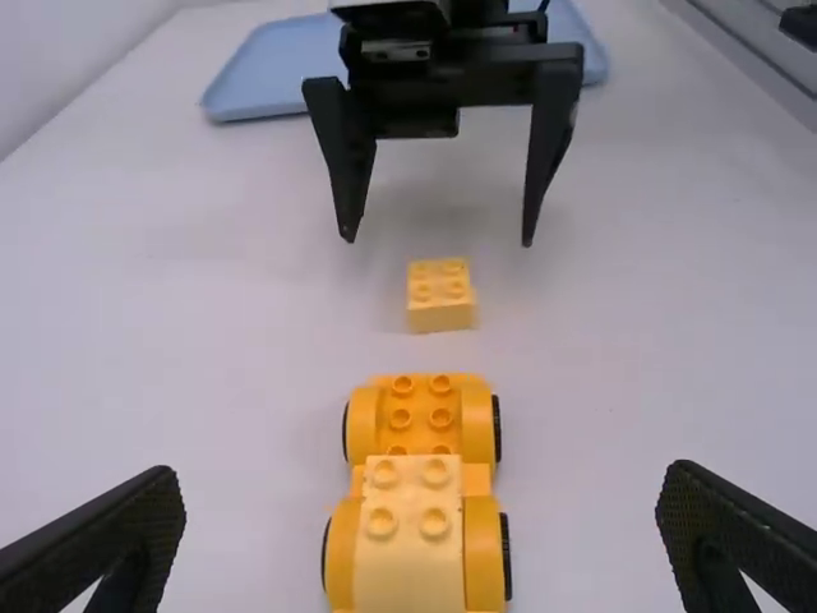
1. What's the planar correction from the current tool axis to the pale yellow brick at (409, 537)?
Move the gripper 0.1 in to the left and 2.1 in down.
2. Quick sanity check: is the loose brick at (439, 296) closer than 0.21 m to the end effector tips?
yes
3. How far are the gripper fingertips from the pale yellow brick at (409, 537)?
It's 2.5 in.
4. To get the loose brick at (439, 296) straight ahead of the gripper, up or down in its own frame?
In the gripper's frame, the vertical direction toward the loose brick at (439, 296) is down.
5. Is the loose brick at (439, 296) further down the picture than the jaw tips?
No.
